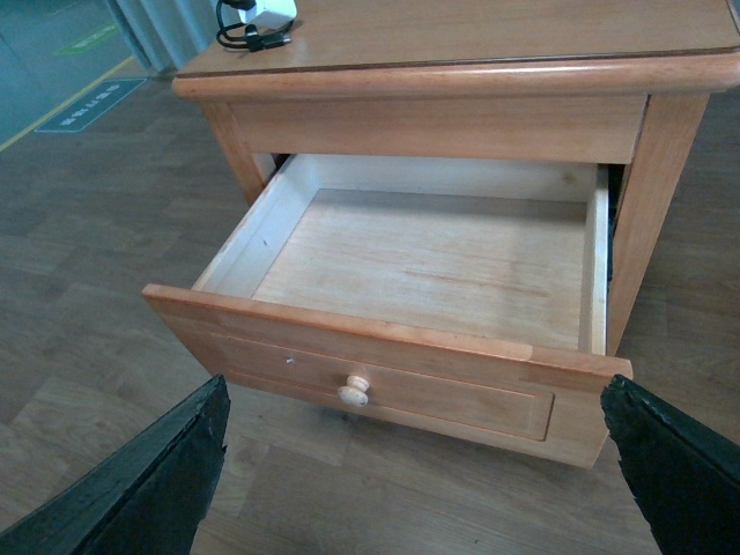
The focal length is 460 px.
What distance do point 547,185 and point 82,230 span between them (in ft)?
3.977

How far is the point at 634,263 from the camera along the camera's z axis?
1.478 ft

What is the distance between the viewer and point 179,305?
1.254 feet

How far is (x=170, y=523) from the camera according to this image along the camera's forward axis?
0.249 ft

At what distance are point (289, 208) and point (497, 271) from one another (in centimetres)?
25.6

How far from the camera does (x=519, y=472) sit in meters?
0.613

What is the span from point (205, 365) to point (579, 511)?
485mm

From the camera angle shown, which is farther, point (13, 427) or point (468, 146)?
point (13, 427)

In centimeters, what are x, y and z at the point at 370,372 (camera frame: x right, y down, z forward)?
(0.0, 7.0, 35.9)

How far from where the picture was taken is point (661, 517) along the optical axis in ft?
0.273

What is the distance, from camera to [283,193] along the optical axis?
539mm

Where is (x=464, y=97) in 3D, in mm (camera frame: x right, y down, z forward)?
(76, -152, 375)

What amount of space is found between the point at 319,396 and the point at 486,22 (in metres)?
0.365

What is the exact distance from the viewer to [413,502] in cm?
61.0

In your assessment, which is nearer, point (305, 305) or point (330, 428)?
point (305, 305)

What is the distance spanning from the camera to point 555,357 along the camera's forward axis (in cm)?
27.7

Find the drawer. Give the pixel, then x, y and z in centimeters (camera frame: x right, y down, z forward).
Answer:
[393,348], at (1.6, 4.5, 32.0)
